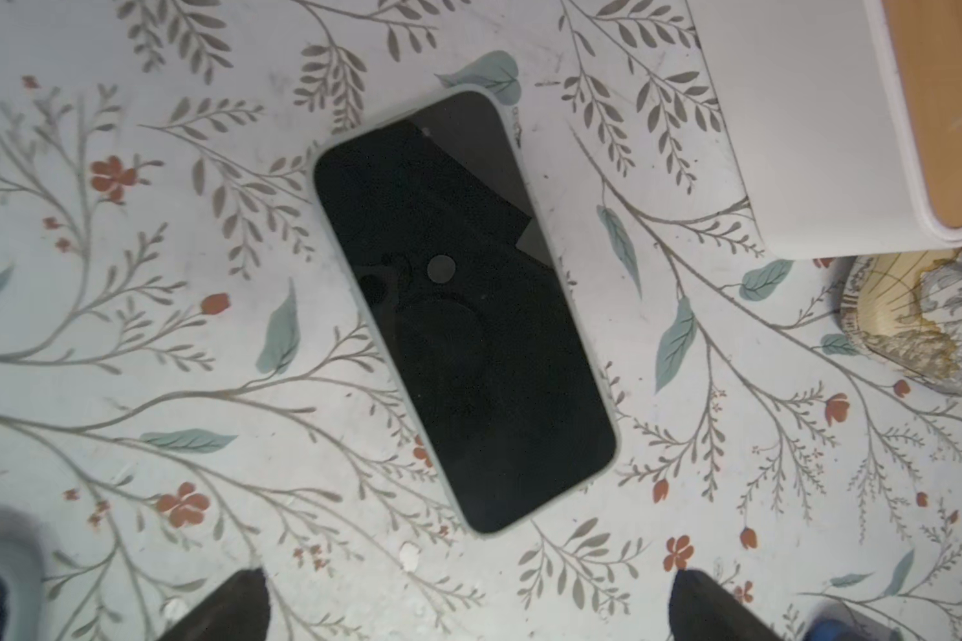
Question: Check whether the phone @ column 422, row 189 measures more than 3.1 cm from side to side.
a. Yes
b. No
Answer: a

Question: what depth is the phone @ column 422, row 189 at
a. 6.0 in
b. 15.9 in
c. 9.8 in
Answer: a

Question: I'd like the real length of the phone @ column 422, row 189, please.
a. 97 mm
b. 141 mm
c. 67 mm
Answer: b

